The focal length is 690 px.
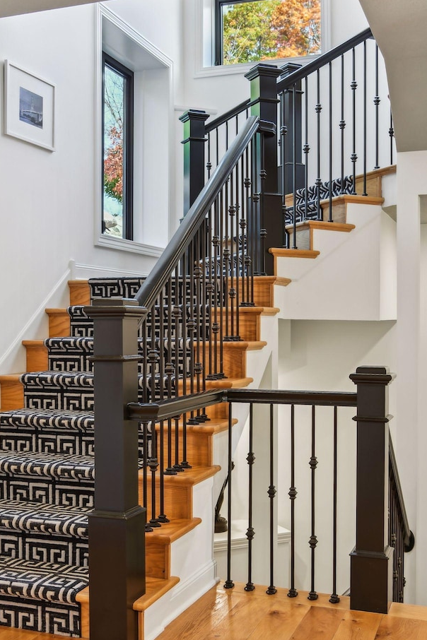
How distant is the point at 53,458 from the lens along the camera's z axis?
308 cm

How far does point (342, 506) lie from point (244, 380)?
2574mm

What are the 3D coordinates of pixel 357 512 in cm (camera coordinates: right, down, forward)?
(55, 73, 262)

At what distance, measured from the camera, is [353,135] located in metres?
4.31

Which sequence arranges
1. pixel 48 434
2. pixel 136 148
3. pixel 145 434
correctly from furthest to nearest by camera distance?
1. pixel 136 148
2. pixel 48 434
3. pixel 145 434

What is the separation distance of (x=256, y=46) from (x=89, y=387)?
14.2 feet

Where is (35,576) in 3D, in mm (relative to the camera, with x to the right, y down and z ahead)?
(-643, 930, 2476)

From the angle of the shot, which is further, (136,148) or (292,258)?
(136,148)

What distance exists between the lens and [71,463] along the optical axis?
2940 mm

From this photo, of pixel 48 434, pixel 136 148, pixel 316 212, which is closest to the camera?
pixel 48 434

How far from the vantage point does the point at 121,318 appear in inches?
88.2

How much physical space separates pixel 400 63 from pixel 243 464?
3.21 metres

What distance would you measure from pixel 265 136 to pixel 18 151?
1464 mm

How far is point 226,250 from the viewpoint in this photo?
336 cm

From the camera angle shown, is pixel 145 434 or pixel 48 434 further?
pixel 48 434

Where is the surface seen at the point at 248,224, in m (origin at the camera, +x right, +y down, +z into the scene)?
(0.22, -0.60, 4.31)

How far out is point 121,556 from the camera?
88.2 inches

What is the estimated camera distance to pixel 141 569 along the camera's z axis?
7.64ft

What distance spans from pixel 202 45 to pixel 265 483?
429cm

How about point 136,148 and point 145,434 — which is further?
point 136,148

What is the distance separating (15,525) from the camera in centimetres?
267

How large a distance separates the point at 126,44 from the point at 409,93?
122 inches

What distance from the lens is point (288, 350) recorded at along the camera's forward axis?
216 inches
